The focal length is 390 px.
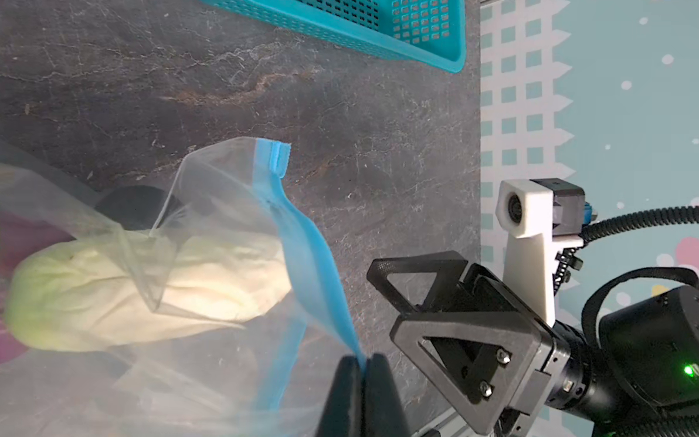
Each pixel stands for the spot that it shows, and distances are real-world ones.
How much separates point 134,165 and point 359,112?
0.899 ft

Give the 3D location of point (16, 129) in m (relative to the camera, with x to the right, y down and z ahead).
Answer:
(-0.213, -0.054, 0.252)

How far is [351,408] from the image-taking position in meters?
0.082

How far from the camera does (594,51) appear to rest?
0.660 m

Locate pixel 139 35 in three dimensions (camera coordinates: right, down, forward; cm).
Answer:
(-16.5, -13.5, 29.7)

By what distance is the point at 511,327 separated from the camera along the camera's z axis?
0.232 meters

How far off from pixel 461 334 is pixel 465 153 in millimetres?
531

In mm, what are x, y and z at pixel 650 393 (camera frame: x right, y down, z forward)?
(177, 94, 243)

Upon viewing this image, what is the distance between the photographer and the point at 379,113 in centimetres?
52.2

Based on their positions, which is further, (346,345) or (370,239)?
(370,239)

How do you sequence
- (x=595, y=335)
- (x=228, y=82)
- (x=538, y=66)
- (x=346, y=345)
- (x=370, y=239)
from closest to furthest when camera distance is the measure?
(x=346, y=345)
(x=595, y=335)
(x=228, y=82)
(x=370, y=239)
(x=538, y=66)

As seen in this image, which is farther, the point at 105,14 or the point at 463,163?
the point at 463,163

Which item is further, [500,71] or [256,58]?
[500,71]

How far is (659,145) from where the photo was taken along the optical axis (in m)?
0.607

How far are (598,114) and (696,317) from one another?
542mm

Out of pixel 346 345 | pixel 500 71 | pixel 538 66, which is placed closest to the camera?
pixel 346 345

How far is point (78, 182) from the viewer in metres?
0.280

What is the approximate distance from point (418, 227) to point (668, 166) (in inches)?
16.00

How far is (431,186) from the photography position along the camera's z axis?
0.625m

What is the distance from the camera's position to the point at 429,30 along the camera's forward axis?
1.606ft

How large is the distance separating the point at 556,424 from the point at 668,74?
22.64 inches

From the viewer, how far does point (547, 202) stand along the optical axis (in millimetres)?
239

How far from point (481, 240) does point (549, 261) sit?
55.0cm
